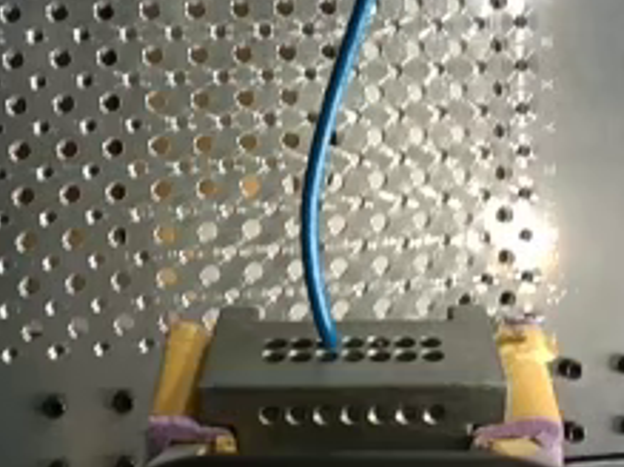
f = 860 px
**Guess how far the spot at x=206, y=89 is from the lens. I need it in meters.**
Approx. 0.40 m

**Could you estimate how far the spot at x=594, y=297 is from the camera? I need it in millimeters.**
Approx. 414 mm

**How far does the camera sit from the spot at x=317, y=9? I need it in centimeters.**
Approx. 40 cm

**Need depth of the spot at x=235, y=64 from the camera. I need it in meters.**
Approx. 0.40 m

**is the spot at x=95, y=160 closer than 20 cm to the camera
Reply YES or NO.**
NO

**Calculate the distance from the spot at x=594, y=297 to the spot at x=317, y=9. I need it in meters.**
Approx. 0.19 m

